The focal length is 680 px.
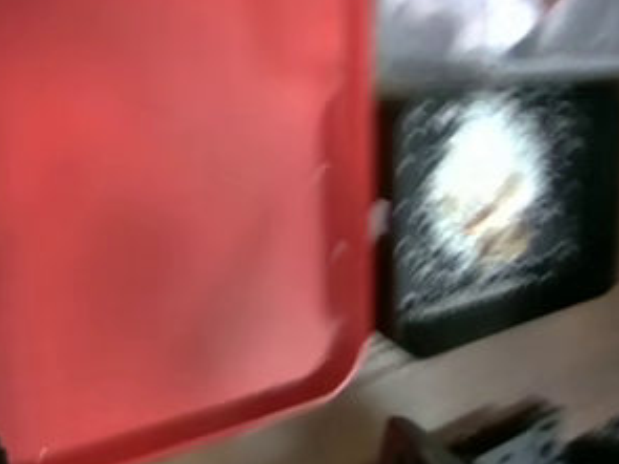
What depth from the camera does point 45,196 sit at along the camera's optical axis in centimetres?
33.8

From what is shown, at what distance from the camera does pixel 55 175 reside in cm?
33.9

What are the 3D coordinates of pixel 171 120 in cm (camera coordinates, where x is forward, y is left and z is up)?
(37.7, 7.9, 6.3)

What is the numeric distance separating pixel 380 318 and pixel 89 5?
11.44 inches

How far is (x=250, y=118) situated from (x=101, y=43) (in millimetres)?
103

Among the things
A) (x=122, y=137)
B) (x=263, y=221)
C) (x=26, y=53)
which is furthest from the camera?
(x=263, y=221)

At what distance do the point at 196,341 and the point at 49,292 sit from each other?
100 mm

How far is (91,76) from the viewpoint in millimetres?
343

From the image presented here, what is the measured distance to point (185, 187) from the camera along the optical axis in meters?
0.390

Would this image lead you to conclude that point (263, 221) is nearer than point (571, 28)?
Yes

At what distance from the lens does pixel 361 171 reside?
458 millimetres

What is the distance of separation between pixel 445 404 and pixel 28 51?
0.415 metres

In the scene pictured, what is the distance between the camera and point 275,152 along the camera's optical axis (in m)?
0.426

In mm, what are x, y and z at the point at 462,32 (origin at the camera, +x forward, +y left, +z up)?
(475, -100, 134)

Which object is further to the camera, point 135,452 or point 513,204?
point 513,204

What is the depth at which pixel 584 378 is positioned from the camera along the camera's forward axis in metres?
0.686

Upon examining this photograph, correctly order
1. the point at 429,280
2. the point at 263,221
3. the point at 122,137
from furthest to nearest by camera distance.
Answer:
the point at 429,280
the point at 263,221
the point at 122,137

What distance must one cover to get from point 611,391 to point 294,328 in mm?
406

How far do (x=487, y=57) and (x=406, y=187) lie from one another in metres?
0.107

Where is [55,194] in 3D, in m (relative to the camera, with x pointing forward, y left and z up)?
(0.341, 0.133, 0.020)

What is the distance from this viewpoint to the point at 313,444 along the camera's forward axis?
488 mm

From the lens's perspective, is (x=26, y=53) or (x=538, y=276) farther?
(x=538, y=276)

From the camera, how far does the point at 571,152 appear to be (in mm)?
619
